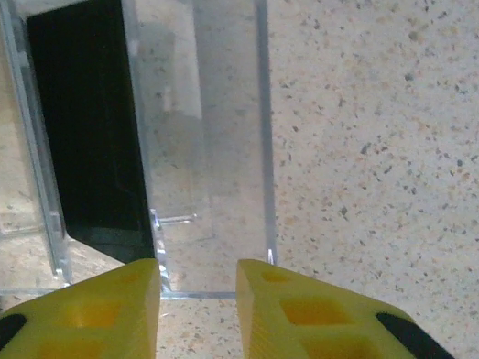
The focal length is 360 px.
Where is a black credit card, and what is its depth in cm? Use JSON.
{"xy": [78, 38], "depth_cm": 12.5}
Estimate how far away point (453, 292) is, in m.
0.187
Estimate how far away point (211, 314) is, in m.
0.185
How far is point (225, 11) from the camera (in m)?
0.148
